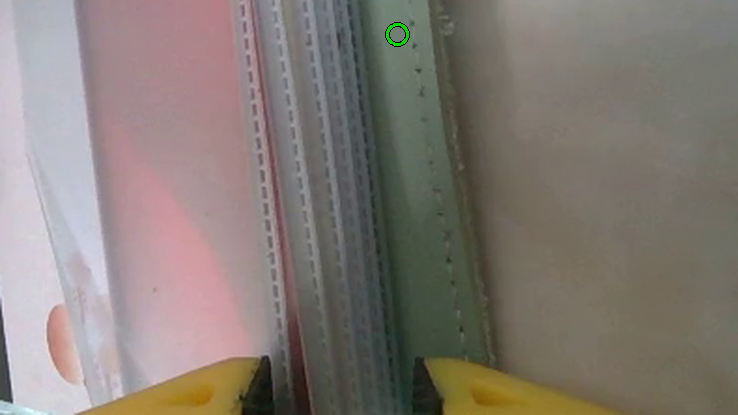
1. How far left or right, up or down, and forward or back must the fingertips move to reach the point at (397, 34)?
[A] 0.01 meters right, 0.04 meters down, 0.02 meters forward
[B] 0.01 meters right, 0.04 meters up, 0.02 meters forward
B
